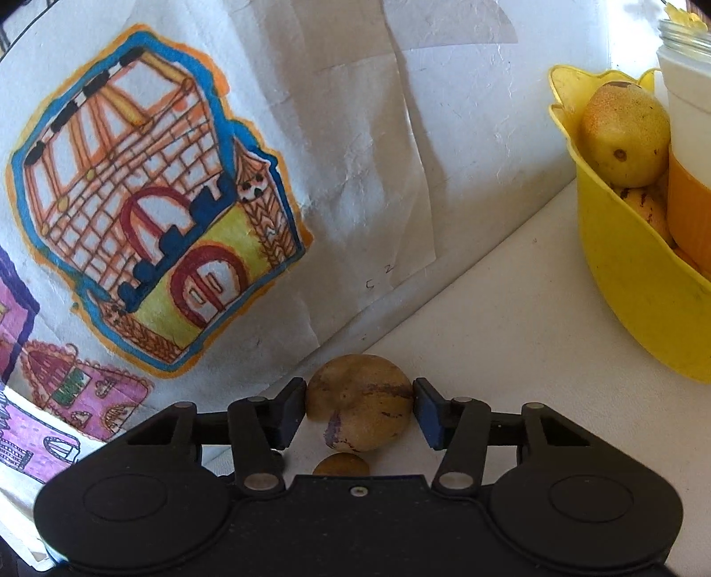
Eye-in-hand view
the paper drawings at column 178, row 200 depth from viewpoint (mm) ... 82
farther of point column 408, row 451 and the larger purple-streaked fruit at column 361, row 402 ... point column 408, row 451
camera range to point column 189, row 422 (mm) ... 75
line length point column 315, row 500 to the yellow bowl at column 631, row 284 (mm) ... 139
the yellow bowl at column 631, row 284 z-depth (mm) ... 104
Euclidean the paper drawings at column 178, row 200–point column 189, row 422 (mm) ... 61
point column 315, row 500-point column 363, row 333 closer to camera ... point column 315, row 500
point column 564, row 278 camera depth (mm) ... 173
